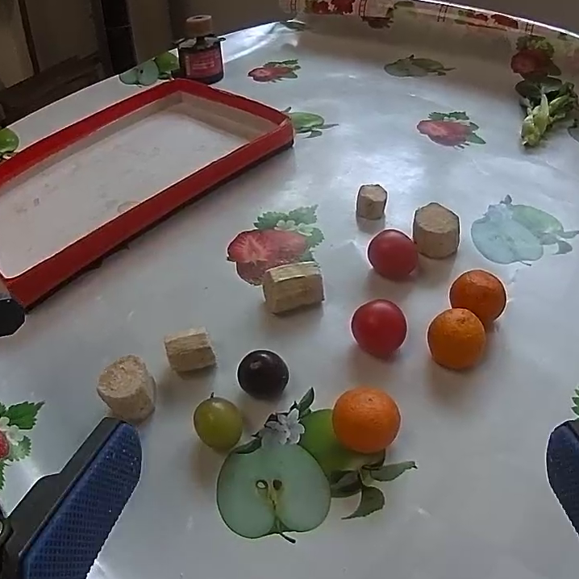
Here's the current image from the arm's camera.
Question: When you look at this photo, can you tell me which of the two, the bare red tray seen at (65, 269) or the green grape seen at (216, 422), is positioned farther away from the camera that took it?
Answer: the bare red tray

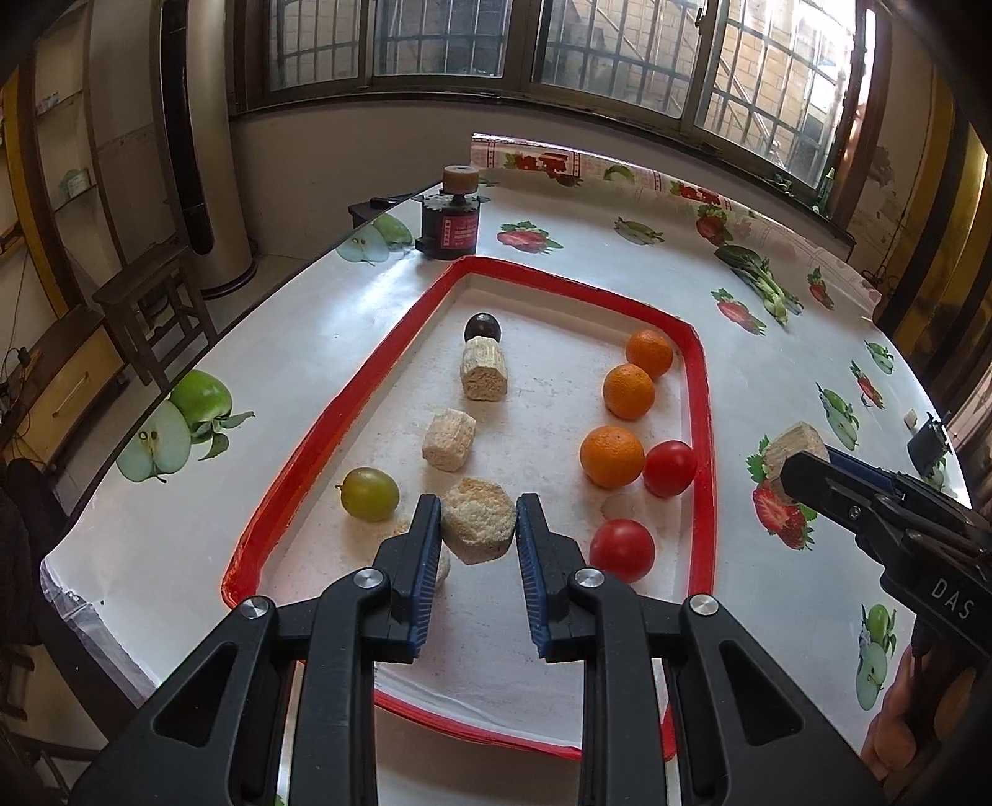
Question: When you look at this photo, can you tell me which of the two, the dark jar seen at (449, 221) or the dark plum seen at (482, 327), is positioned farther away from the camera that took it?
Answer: the dark jar

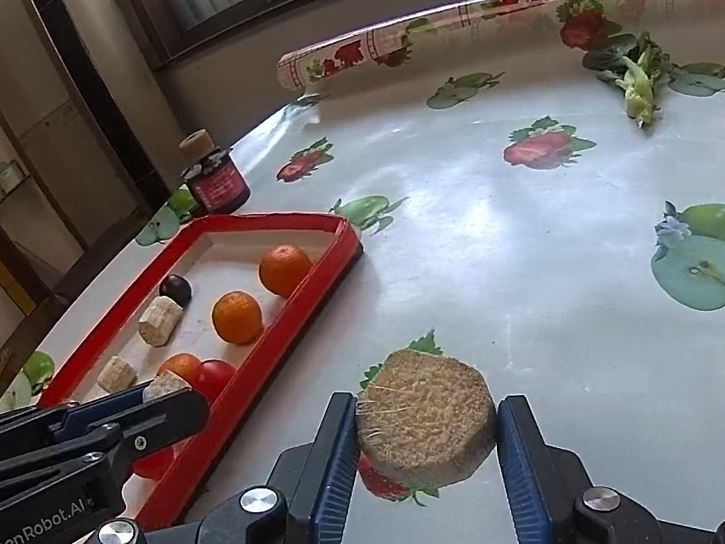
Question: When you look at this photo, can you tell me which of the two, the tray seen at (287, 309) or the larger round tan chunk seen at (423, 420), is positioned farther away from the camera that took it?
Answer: the tray

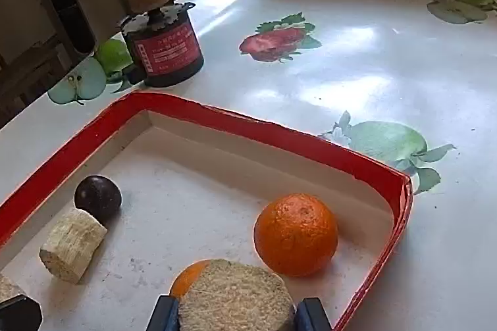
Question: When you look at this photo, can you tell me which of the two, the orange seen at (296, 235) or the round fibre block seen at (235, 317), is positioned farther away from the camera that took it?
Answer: the orange

